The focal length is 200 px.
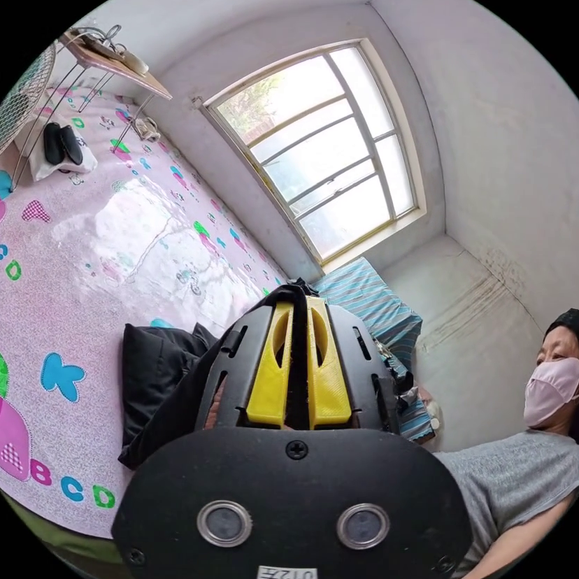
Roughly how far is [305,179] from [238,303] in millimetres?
1713

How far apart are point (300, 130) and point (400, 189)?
1519 mm

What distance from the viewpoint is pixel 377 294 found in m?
1.89

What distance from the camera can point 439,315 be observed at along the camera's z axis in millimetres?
1987

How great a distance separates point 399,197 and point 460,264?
129.5 cm

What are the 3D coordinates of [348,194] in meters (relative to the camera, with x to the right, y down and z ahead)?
(0.710, -1.158, 2.161)

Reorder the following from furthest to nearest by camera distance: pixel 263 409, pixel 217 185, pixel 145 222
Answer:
pixel 217 185 > pixel 145 222 > pixel 263 409

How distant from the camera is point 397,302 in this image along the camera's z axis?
1.72m

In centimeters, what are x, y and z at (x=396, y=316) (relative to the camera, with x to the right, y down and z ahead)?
(98.2, 23.8, 163.7)

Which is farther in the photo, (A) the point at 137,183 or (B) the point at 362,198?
(B) the point at 362,198

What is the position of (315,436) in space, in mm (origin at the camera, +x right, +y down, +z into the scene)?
(8, 43, 47)

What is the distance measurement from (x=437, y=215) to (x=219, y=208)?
2.92m

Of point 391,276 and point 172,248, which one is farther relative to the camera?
point 391,276

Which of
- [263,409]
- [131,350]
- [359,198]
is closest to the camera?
[263,409]

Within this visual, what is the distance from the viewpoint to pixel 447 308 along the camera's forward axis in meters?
1.97

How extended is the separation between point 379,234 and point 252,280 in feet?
6.72

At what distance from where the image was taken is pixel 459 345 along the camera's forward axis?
5.456 ft

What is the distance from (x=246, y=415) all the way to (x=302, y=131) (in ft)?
7.47

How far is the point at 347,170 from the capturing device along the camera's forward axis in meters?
1.96

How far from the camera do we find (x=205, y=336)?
51.6cm

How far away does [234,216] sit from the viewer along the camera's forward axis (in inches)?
70.22

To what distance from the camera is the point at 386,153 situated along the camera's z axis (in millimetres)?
1857

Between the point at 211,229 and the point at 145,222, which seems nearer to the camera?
the point at 145,222
